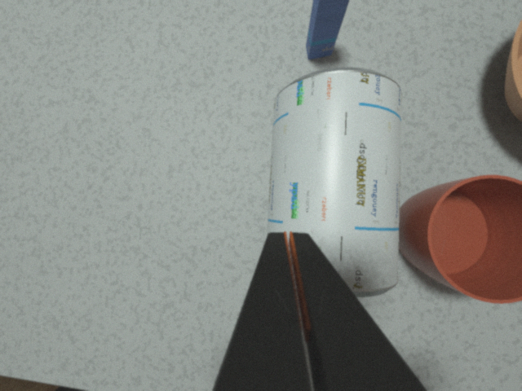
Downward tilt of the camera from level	84°
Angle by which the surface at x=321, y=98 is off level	21°
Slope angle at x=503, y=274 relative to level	87°
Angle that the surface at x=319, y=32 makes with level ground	90°
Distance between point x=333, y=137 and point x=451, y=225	12.5 centimetres
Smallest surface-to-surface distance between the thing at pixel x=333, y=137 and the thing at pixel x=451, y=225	1.4 centimetres
